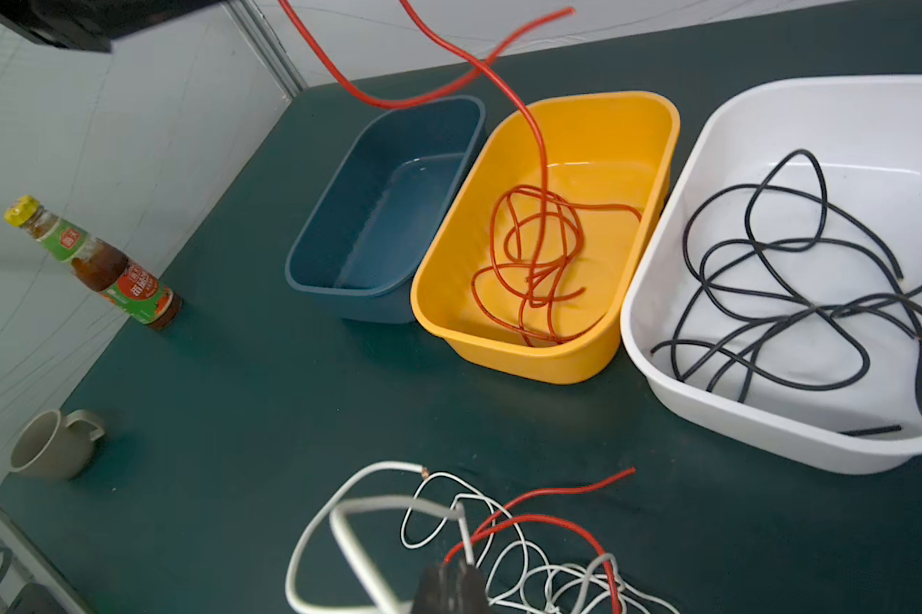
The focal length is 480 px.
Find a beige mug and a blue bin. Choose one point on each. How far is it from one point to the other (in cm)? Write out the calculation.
Beige mug: pixel (55, 445), depth ≈ 49.3 cm
Blue bin: pixel (358, 250), depth ≈ 54.4 cm
Offset in the image plane ≈ 36.3 cm
Depth offset = 54.4 − 49.3 = 5.1 cm
Distance = √(offset in the image plane² + depth offset²) = √(36.3² + 5.1²) = 36.7 cm
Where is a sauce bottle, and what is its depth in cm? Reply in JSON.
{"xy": [102, 268], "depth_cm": 54.7}
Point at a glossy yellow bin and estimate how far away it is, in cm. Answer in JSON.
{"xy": [614, 131], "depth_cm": 44.1}
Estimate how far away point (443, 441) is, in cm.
37.4
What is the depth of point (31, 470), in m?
0.49
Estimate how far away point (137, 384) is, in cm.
57.3
